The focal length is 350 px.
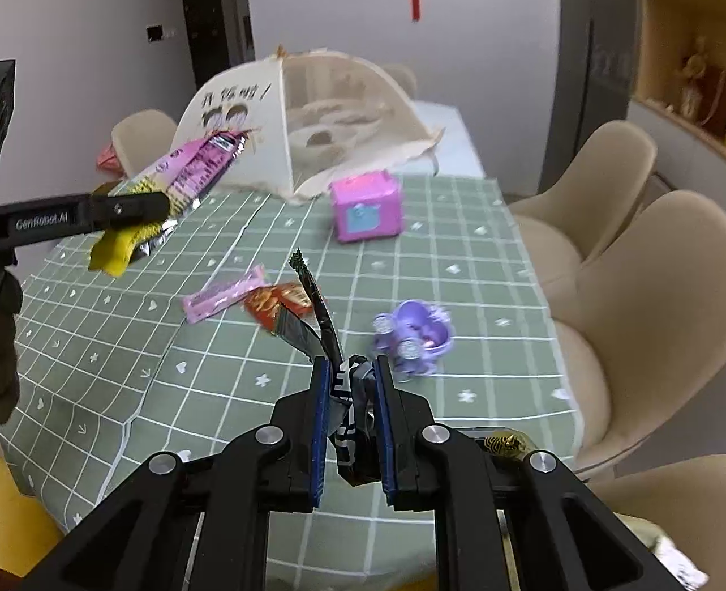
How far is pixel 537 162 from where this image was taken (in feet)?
6.212

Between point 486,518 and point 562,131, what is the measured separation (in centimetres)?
201.8

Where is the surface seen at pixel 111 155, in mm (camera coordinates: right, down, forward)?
(-1785, -983, 1867)

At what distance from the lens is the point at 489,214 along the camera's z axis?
1.771ft

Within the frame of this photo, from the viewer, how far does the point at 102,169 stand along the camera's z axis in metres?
1.852

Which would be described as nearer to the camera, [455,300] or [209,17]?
[455,300]

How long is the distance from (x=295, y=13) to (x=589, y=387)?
221.2 centimetres

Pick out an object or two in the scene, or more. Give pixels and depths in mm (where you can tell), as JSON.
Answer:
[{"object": "pink toy cube", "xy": [365, 206], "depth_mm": 446}, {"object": "pink bar wrapper", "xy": [224, 294], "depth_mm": 399}, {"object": "purple toy car", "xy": [413, 334], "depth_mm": 310}, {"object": "red snack packet", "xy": [275, 300]}, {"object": "beige mesh food cover", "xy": [314, 127]}, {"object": "green checked tablecloth", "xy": [462, 297], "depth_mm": 405}]

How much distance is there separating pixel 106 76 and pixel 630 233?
3047mm

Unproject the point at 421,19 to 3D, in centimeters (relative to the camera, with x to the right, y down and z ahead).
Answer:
(34.3, -150.1, 145.7)

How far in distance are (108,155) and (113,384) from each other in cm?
243.5

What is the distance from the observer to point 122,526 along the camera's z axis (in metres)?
0.044

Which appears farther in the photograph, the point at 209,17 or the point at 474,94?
the point at 209,17

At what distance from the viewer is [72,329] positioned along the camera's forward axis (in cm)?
37.4

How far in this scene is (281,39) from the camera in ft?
5.358

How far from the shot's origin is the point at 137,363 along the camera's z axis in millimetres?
340

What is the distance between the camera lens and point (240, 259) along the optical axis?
0.473 meters

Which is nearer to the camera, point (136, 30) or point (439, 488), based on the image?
point (439, 488)
